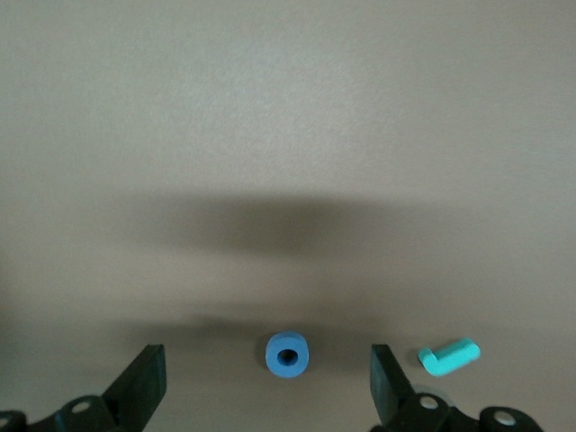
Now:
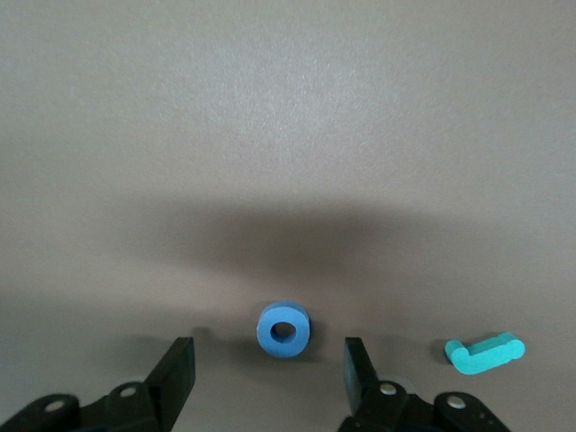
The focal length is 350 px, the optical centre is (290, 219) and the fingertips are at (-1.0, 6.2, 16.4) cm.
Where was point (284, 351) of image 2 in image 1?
[289, 372]
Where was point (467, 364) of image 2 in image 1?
[436, 367]
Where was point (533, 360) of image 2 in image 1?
[487, 361]
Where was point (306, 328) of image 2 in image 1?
[306, 353]
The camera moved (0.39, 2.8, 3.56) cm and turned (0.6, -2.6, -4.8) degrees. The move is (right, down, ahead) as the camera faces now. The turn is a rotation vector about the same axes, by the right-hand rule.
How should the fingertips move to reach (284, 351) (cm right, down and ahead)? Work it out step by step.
Same point in image 1: (289, 372)
Lens distortion: small
With the camera's turn undone = (289, 372) rotated by (-0.6, 2.6, 4.8) degrees = (292, 376)
Parallax in y = 376 - 351 = 25 px
Pixels from centre = 376 - 219 = 157 px
Depth = (focal length · move down - pixels from centre · move ahead) / parallax = (350 · 2.8 - 157 · 3.56) / 25 = (980 - 558.92) / 25 = 421.08 / 25 = 16.8 cm
Right of the camera = (x - centre x) · depth / focal length = (284 - 290) · 16.8 / 350 = -0.3 cm
Down from the camera = (y - centre y) · depth / focal length = (351 - 219) · 16.8 / 350 = 6.3 cm
Offset = (right, down, depth) - fingertips = (-0.3, 6.3, 16.8) - (-1.0, 6.2, 16.4) = (0.7, 0.1, 0.4) cm
Between the fingers? yes
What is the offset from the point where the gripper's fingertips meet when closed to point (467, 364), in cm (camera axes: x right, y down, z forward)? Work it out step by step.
Same point in image 1: (436, 367)
Lens distortion: small
With the camera's turn undone = (436, 367) rotated by (-0.6, 2.6, 4.8) degrees = (442, 387)
Parallax in x = 442 - 467 = -25 px
Pixels from centre = 442 - 290 = 152 px
Depth = (focal length · move right - pixels from centre · move ahead) / parallax = (350 · 0.39 - 152 · 3.56) / (-25) = (136.5 - 541.12) / (-25) = -404.62 / (-25) = 16.2 cm
Right of the camera = (x - centre x) · depth / focal length = (467 - 290) · 16.2 / 350 = 8.2 cm
Down from the camera = (y - centre y) · depth / focal length = (364 - 219) · 16.2 / 350 = 6.7 cm
Offset = (right, down, depth) - fingertips = (8.2, 6.7, 16.2) - (-1.0, 6.2, 16.4) = (9.2, 0.5, -0.2) cm
Between the fingers? no
